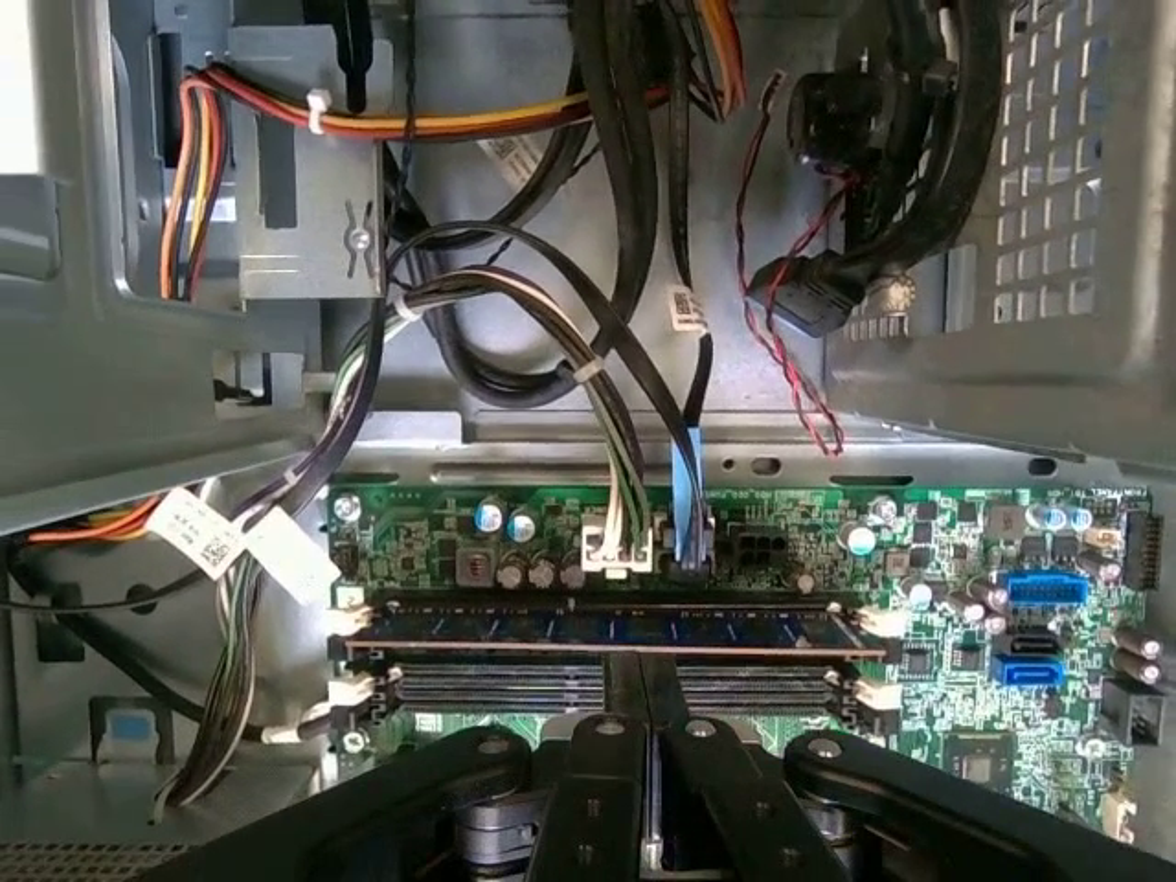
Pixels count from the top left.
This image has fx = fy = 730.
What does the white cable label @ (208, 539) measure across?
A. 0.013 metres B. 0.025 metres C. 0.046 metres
A. 0.013 metres
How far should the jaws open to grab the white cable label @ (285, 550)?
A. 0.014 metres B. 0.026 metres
A. 0.014 metres
